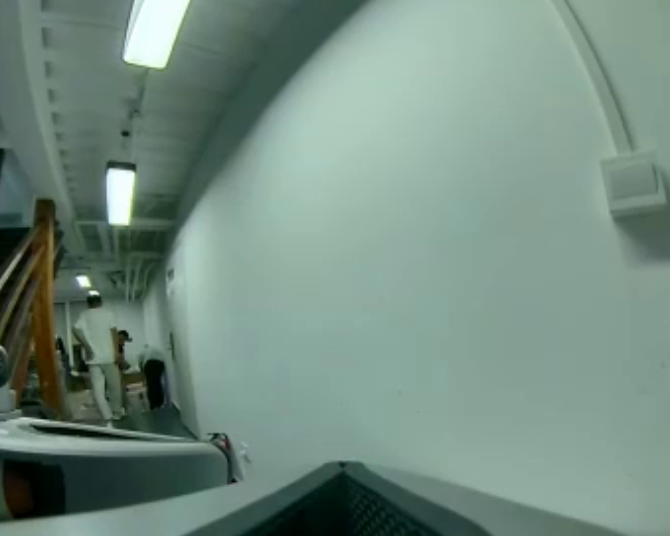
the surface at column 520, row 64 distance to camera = 49 cm.
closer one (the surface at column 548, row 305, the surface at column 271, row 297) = The surface at column 548, row 305.
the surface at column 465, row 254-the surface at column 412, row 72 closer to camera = The surface at column 465, row 254.
